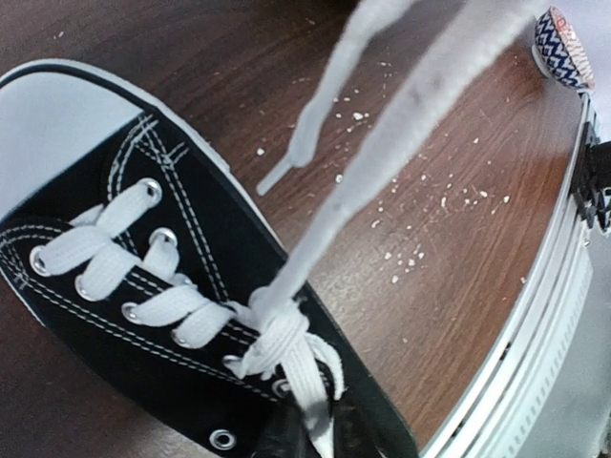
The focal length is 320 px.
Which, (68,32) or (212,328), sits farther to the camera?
(68,32)

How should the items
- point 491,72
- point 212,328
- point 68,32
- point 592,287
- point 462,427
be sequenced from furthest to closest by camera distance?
point 592,287
point 491,72
point 462,427
point 68,32
point 212,328

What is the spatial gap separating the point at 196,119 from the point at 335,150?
0.071m

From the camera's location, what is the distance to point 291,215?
0.147 meters

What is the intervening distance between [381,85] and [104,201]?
6.47 inches

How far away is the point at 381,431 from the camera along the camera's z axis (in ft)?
0.402

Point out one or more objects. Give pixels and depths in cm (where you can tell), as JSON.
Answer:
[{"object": "shoe", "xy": [115, 258], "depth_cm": 7.6}, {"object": "taut lace", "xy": [401, 124]}]

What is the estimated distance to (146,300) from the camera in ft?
0.260

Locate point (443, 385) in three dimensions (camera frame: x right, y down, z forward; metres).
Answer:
(0.083, 0.095, 0.180)

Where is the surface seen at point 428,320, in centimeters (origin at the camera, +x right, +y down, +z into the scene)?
(6.8, 4.8, 17.8)

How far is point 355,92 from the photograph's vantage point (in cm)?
17.0

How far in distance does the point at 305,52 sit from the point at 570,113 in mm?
419

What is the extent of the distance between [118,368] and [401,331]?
14.0 centimetres

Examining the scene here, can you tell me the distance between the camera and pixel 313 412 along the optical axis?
8.7cm

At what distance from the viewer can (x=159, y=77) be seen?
0.410 ft

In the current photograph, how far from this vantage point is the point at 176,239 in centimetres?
9.7

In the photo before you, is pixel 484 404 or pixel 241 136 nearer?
pixel 241 136

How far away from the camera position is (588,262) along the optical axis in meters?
0.300
